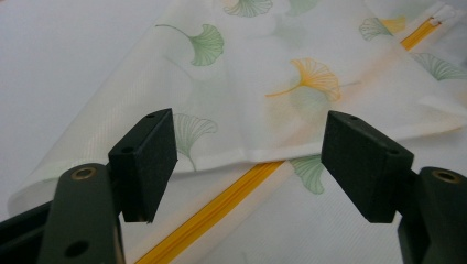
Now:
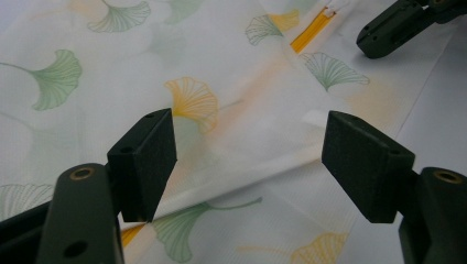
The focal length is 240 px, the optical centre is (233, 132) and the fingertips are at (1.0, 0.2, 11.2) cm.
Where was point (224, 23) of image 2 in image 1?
[339, 20]
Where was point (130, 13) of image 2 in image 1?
[256, 4]
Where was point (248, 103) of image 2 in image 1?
[365, 85]
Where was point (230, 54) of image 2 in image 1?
[347, 45]
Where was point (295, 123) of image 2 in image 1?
[412, 104]
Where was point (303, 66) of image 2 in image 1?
[414, 62]
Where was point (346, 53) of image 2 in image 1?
[452, 57]
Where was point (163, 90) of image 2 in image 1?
[290, 66]
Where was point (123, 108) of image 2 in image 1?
[260, 74]
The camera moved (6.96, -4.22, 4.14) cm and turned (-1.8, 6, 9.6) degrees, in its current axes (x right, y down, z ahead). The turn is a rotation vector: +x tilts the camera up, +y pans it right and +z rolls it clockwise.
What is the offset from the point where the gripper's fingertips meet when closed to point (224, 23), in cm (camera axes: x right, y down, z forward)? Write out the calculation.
Same point in image 1: (339, 20)
Lens distortion: small
Without the rotation = (339, 20) rotated by (1.8, -6, -9.6) degrees = (292, 1)
Disparity in x = 292 - 224 = 68 px
Pixels from centre = 292 - 233 = 59 px
Depth = (focal length * move right - pixels from centre * move ahead) / disparity = (240 * 6.96 - 59 * 4.14) / 68 = (1670.4 - 244.26) / 68 = 1426.14 / 68 = 21.0 cm
Right of the camera = (x - centre x) * depth / focal length = (224 - 233) * 21.0 / 240 = -0.8 cm
Down from the camera = (y - centre y) * depth / focal length = (23 - 132) * 21.0 / 240 = -9.5 cm
Offset = (right, down, depth) - fingertips = (-0.8, -9.5, 21.0) - (1.0, 0.2, 11.2) = (-1.8, -9.7, 9.8) cm
Would the fingertips close on that exact spot? no
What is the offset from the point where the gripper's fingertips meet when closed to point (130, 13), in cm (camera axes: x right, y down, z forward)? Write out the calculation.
Same point in image 1: (256, 4)
Lens distortion: small
Without the rotation = (256, 4) rotated by (1.8, -6, -9.6) degrees = (208, -6)
Disparity in x = 208 - 130 = 78 px
Pixels from centre = 208 - 233 = -25 px
Depth = (focal length * move right - pixels from centre * move ahead) / disparity = (240 * 6.96 - (-25) * 4.14) / 78 = (1670.4 - (-103.5)) / 78 = 1773.9 / 78 = 22.7 cm
Right of the camera ≈ -9.9 cm
Down from the camera ≈ -11.3 cm
Offset = (right, down, depth) - fingertips = (-9.9, -11.3, 22.7) - (1.0, 0.2, 11.2) = (-10.9, -11.5, 11.5) cm
Would the fingertips close on that exact spot? no
